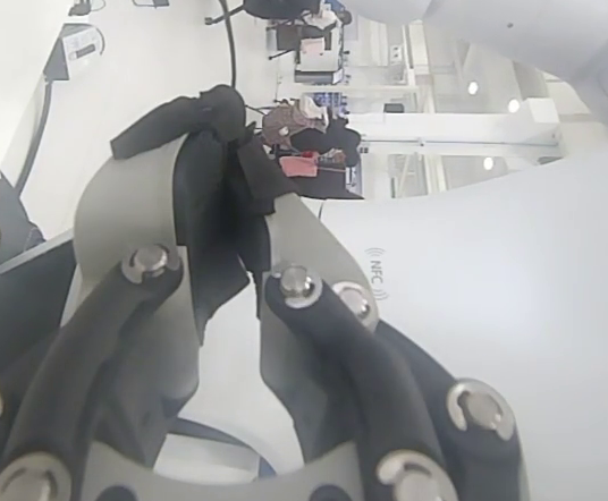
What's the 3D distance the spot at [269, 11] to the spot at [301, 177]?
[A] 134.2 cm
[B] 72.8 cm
[A]

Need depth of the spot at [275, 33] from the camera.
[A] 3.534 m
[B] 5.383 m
[B]

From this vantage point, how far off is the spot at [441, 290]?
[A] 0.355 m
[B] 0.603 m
[A]

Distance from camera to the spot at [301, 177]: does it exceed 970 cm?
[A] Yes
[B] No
[B]

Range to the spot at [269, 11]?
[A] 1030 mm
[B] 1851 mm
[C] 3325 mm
[C]

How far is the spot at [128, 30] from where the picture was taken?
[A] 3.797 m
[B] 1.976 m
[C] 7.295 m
[B]

